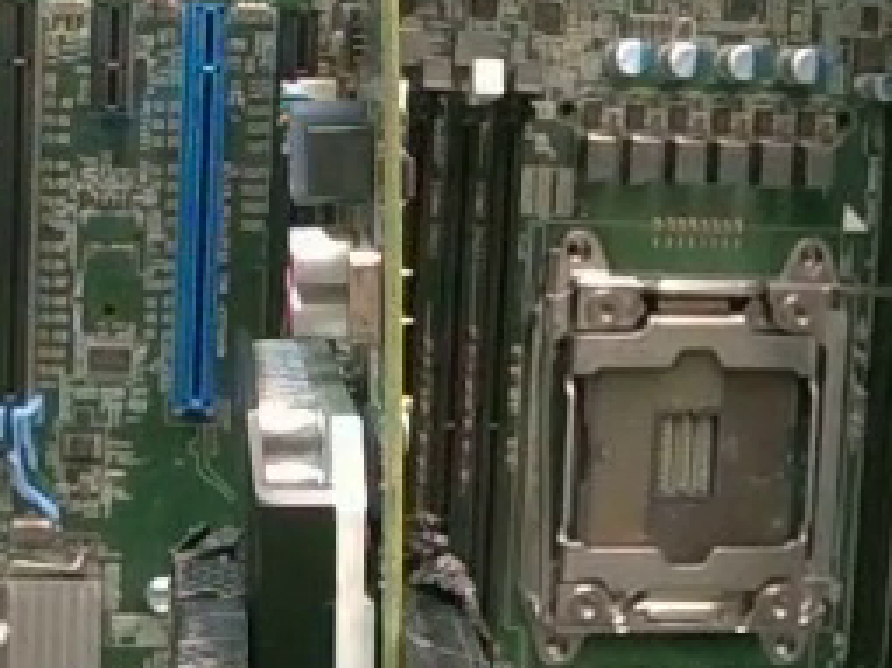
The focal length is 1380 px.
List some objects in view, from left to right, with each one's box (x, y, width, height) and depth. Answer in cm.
1. black RAM slot: [91, 0, 42, 115]; 29.9 cm
2. blue PCIe slot: [171, 0, 56, 420]; 30.3 cm
3. black RAM slot: [406, 91, 56, 430]; 31.4 cm
4. black RAM slot: [444, 105, 49, 455]; 31.4 cm
5. black RAM slot: [455, 94, 73, 494]; 31.5 cm
6. silver CPU socket: [514, 234, 333, 431]; 32.2 cm

